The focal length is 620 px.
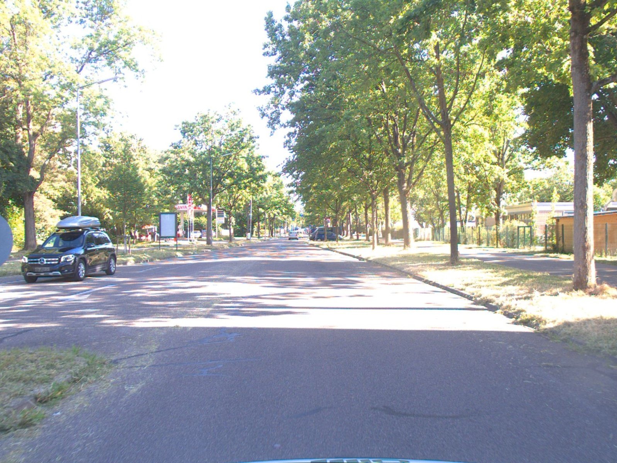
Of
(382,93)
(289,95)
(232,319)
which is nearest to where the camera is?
(232,319)

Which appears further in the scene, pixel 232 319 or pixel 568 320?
pixel 232 319

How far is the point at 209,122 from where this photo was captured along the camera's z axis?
62.3m

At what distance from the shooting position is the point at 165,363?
721cm

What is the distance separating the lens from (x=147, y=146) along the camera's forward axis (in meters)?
79.7

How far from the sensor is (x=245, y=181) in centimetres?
6757

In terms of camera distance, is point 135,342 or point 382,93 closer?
point 135,342

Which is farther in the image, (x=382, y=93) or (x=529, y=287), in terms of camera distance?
(x=382, y=93)

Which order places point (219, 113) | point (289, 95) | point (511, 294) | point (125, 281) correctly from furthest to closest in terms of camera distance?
point (219, 113) → point (289, 95) → point (125, 281) → point (511, 294)

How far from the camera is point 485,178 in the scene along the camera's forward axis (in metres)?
48.2

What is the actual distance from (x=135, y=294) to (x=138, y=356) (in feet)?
26.0

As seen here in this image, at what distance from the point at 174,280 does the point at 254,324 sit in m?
9.72

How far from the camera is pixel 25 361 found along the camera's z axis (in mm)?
6783

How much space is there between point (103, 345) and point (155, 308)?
3813 millimetres

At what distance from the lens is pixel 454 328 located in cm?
969

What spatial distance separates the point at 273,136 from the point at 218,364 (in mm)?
28497

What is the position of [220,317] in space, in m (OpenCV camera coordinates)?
(-1.54, 1.43, 10.91)

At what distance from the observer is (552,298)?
11.6m

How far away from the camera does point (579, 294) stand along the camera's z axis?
11.8 metres

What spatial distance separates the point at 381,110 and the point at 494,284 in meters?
18.9

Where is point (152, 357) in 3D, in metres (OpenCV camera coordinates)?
(-1.86, 1.43, 7.50)

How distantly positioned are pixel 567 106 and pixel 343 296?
16.2 m

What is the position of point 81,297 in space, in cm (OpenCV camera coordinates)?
(-536, 149, 1492)
